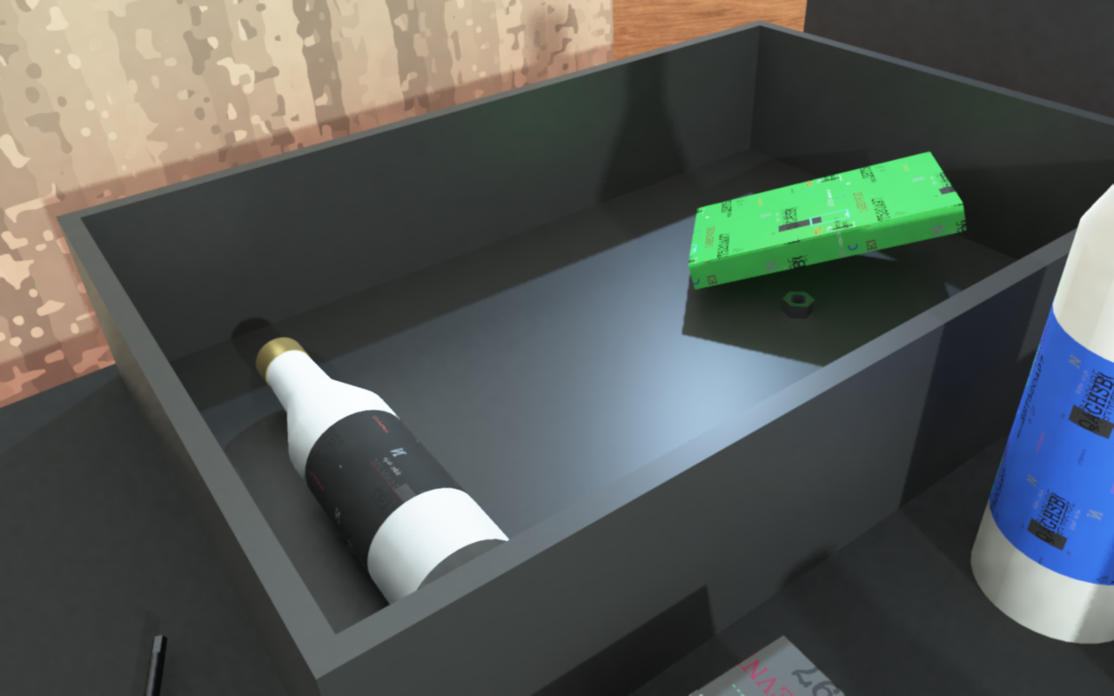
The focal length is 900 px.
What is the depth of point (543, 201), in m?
0.749
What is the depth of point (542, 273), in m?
0.694
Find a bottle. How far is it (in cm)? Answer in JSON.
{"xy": [374, 477], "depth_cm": 43.0}
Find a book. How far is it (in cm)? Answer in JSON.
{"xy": [824, 220], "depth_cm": 62.0}
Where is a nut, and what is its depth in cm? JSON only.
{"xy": [797, 304], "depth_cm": 62.4}
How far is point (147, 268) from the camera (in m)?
0.580
